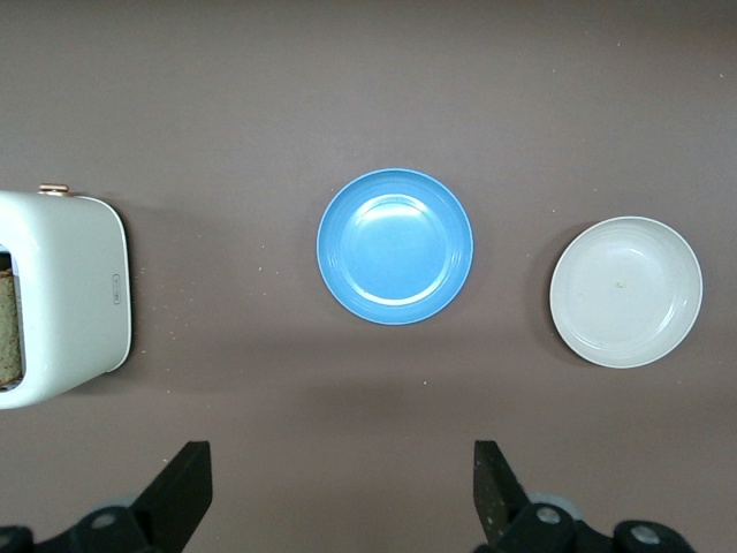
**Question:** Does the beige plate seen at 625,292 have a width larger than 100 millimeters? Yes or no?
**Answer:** yes

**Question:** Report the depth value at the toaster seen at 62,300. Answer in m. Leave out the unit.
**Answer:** 0.461

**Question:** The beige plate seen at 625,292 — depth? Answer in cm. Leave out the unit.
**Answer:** 59.0

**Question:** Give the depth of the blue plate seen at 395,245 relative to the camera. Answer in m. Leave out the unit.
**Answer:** 0.585

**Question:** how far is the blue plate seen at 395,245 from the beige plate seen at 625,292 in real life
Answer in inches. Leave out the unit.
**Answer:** 12.3

